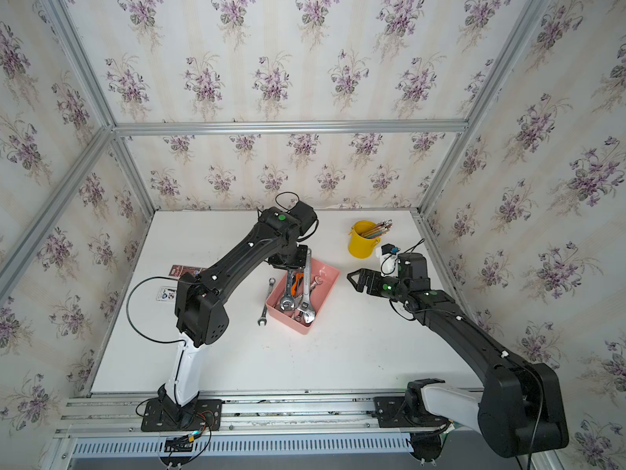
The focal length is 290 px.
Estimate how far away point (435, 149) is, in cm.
105.3
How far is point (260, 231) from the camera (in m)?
0.589
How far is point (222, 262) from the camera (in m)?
0.544
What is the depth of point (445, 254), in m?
1.144
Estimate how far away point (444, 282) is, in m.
1.033
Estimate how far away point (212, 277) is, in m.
0.518
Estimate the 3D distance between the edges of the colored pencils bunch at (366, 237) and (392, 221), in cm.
9.9
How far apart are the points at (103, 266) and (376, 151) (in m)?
1.047
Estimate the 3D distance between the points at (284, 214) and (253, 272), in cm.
14.1
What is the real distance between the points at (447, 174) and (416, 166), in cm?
11.9
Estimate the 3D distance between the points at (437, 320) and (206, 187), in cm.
93.4
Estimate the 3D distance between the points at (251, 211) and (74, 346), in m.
0.766
